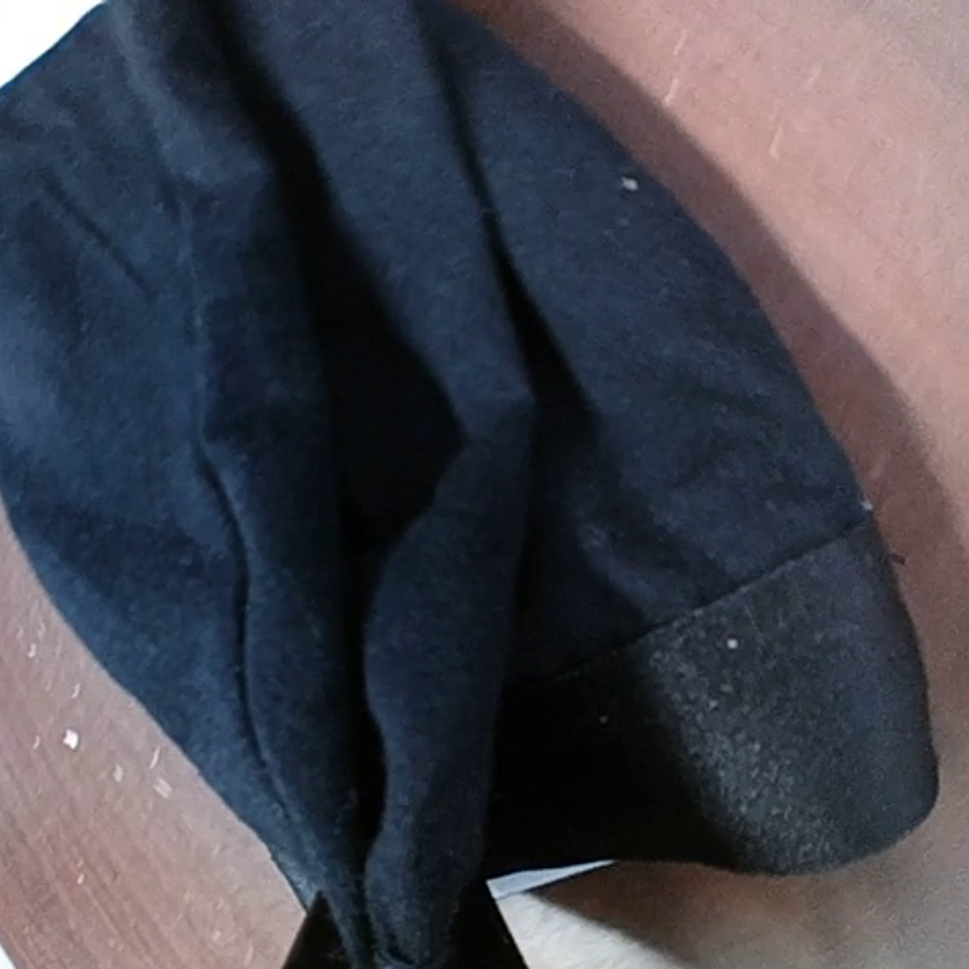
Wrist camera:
- if the hand moves 3 centimeters straight ahead, does it still fall short of the black cloth at (420, 470)
Reply YES or NO.
- NO
- Gripper pointing at the black cloth at (420, 470) with under 4 centimeters of offset from its axis? Reply YES or NO.
- NO
